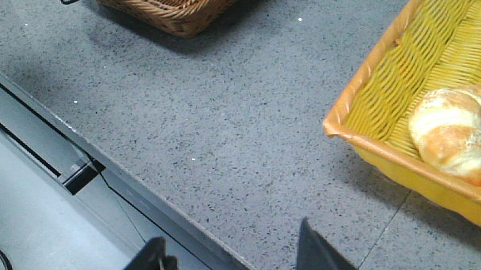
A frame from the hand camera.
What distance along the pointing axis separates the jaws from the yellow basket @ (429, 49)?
Approx. 12.8 in.
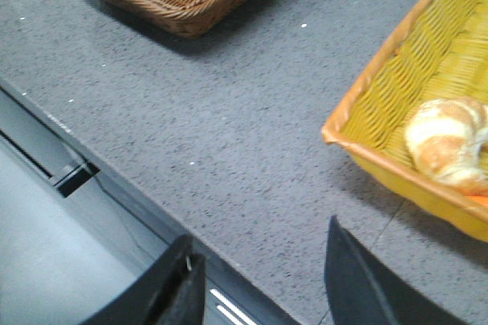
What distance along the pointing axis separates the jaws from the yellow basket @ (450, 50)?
Approx. 14.6 in.
